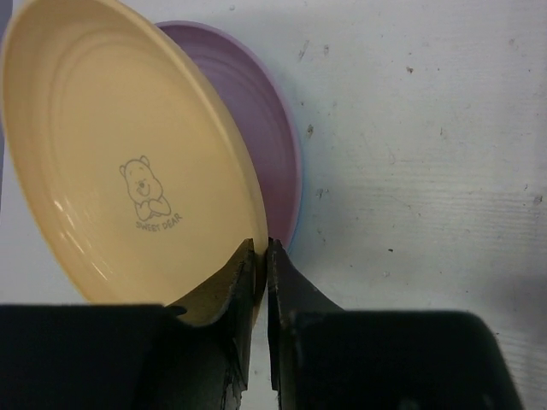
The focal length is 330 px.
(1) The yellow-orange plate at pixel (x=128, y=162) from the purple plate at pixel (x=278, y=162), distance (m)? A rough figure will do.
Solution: Roughly 0.09 m.
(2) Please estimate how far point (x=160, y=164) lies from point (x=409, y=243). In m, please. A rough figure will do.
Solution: ~0.15 m
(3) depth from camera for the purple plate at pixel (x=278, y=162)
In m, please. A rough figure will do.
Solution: Approximately 0.22 m.
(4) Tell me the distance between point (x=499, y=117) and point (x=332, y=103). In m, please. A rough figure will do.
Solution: Just about 0.10 m.
